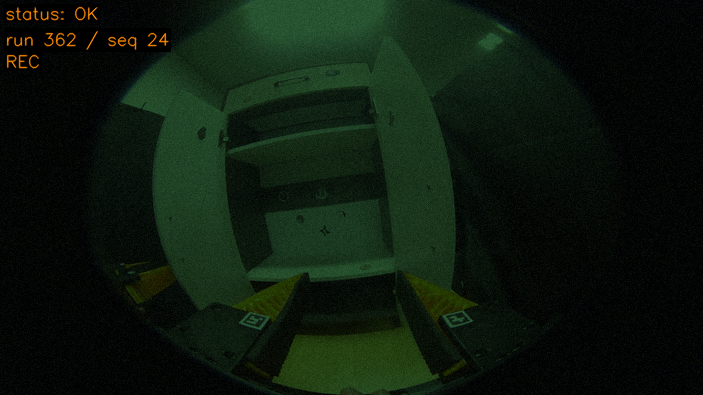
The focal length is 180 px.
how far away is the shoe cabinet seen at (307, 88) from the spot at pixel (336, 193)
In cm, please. roughly 46.7 cm
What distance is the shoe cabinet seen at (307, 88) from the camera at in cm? roughly 41.9 cm
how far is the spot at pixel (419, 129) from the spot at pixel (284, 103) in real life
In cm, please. roughly 44.5 cm
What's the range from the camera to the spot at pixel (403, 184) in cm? roughly 33.6 cm
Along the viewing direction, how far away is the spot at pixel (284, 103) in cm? roughly 44.0 cm
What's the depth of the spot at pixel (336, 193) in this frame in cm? roughly 71.4 cm
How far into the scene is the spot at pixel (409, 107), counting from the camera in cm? roughly 22.6 cm
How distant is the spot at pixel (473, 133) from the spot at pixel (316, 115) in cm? roughly 81.4 cm
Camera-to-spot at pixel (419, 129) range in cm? roughly 21.8 cm
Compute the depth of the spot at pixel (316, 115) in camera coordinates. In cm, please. roughly 59.8 cm
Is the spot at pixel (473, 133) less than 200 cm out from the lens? yes
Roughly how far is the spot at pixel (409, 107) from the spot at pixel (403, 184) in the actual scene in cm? roughly 16.6 cm
